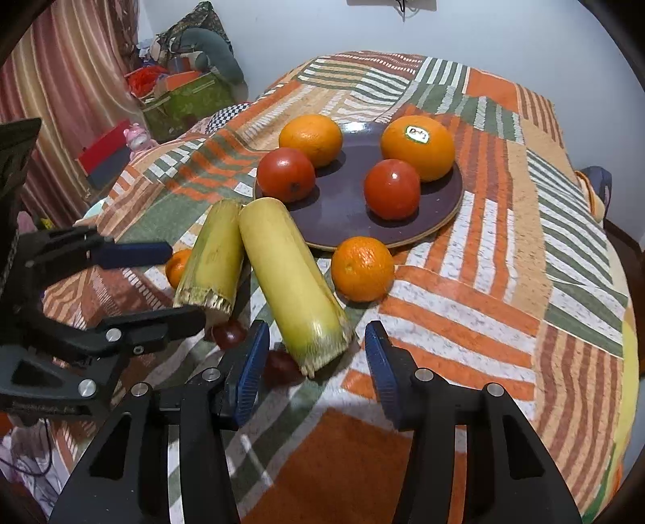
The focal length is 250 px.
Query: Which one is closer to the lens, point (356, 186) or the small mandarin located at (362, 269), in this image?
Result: small mandarin located at (362, 269)
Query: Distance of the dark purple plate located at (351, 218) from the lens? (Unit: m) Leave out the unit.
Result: 0.197
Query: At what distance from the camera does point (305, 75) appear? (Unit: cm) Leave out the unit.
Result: 37.1
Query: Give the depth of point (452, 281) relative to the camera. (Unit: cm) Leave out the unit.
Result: 13.8
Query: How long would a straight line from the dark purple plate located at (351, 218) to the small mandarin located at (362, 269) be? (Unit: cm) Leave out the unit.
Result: 7.9
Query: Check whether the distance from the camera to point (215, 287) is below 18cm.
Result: yes
